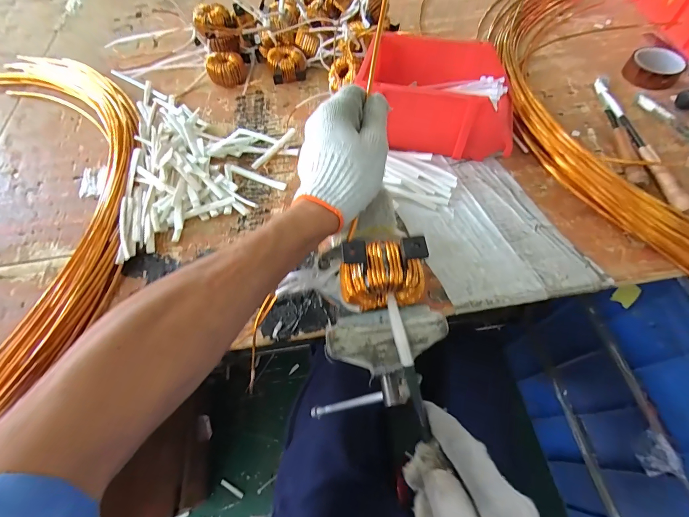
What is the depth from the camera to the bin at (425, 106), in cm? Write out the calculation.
Edge pixels: (384, 96), (510, 96)
True size across the view ≈ 20.9 cm
Apparent size = 510 - 384 = 126 px
Focal length ≈ 330 px
Depth = focal length · true size / apparent size = 330 · 20.9 / 126 = 54.7 cm
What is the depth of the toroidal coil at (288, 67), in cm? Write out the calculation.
Edge pixels: (267, 65), (306, 65)
True size across the view ≈ 7.9 cm
Apparent size = 306 - 267 = 39 px
Depth = focal length · true size / apparent size = 330 · 7.9 / 39 = 66.8 cm
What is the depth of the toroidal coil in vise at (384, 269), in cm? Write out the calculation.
Edge pixels: (339, 273), (424, 273)
True size across the view ≈ 7.1 cm
Apparent size = 424 - 339 = 85 px
Depth = focal length · true size / apparent size = 330 · 7.1 / 85 = 27.6 cm
